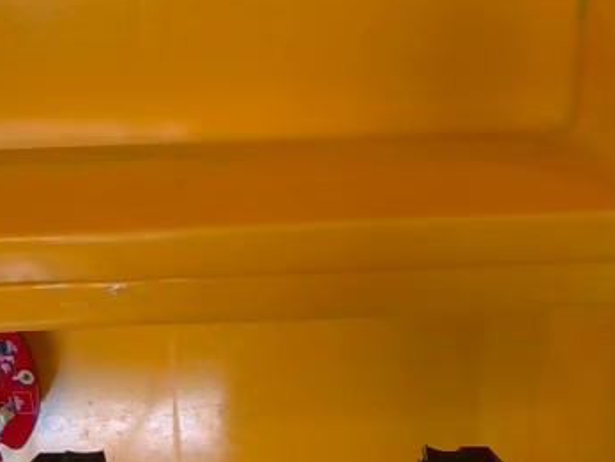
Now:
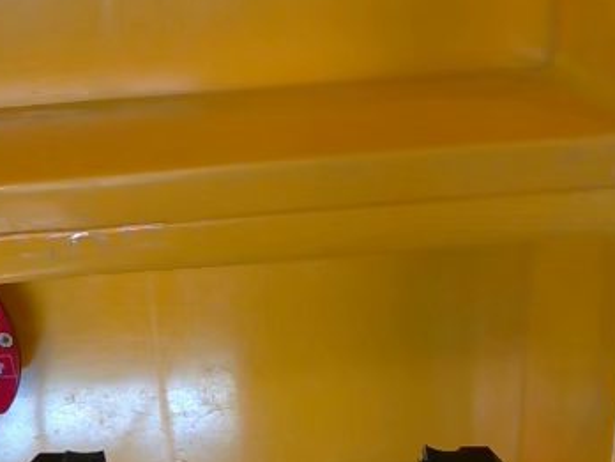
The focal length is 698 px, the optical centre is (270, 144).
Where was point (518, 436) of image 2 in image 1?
out of view
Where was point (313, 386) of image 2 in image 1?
[326, 431]
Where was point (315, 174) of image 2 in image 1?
[353, 238]
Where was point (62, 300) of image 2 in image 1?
[83, 338]
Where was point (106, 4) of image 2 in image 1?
[145, 53]
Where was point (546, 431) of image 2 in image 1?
out of view
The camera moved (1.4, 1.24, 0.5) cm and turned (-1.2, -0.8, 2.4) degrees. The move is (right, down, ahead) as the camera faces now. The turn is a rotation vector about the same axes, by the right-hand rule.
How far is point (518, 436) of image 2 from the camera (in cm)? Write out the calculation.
Match in image 1: out of view, so can't triangulate
Estimated depth: about 28.7 cm
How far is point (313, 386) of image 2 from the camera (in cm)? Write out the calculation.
Match in image 1: (326, 431)
Lens distortion: small
Without the rotation = (326, 431) rotated by (1.2, 0.8, -2.4) degrees = (347, 412)
Parallax in x = 347 - 313 = 34 px
Pixels from centre = 347 - 270 = 77 px
Depth = (focal length * move right - pixels from centre * move ahead) / parallax = (698 * 1.4 - 77 * 0.5) / 34 = (977.2 - 38.5) / 34 = 938.7 / 34 = 27.6 cm
